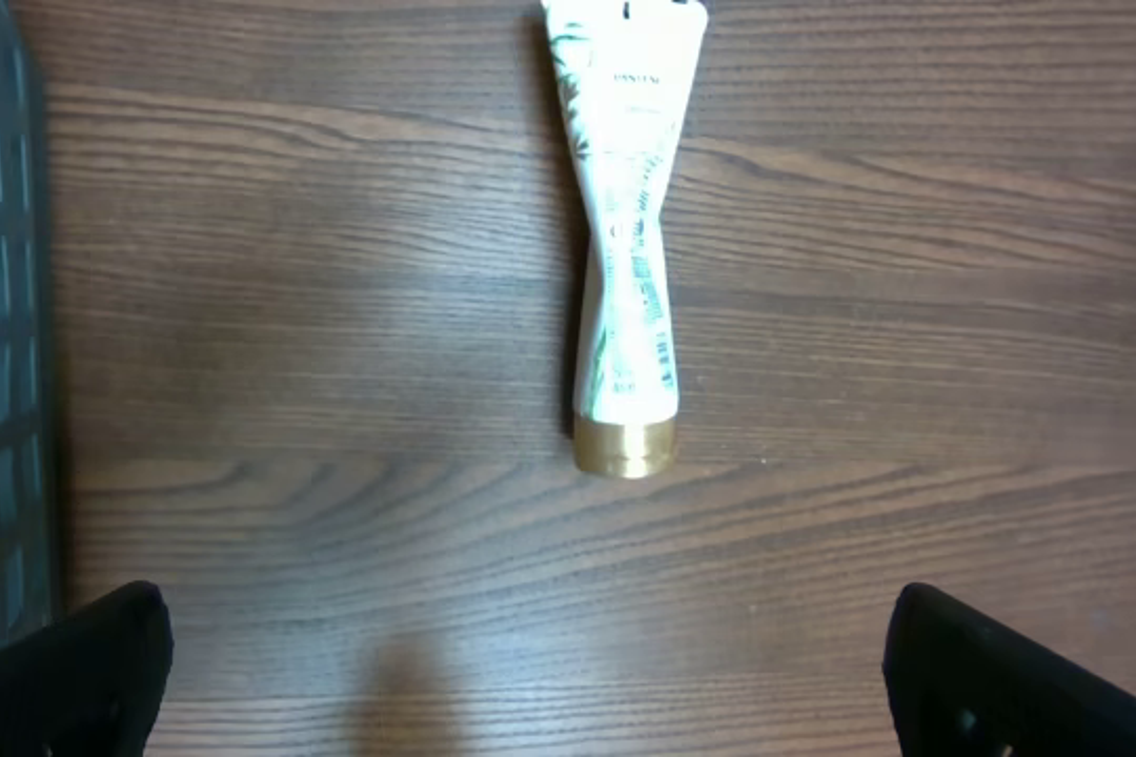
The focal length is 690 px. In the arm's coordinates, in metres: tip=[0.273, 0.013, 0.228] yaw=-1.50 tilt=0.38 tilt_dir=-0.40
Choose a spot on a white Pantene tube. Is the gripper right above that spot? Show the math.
White Pantene tube: pixel (623, 43)
Where the gripper would land: (426, 390)
Offset right in the picture ≈ 0.081 m
Offset up in the picture ≈ 0.151 m
Picture right, in the arm's axes = (cos(yaw), sin(yaw)) = (cos(-1.50), sin(-1.50)) = (0.071, -0.997)
Picture up, in the arm's axes = (-sin(yaw), cos(yaw)) = (0.997, 0.071)
Move = offset right * picture right + offset up * picture up = 0.081 * (0.071, -0.997) + 0.151 * (0.997, 0.071) = (0.156, -0.070) m
New position = tip + move = (0.273, 0.013) + (0.156, -0.070) = (0.429, -0.057) m
Distance to move = sqrt(0.156^2 + (-0.070)^2) = 0.171 m
Lined up (within 0.02 m)? 0.171 >= 0.02, so no
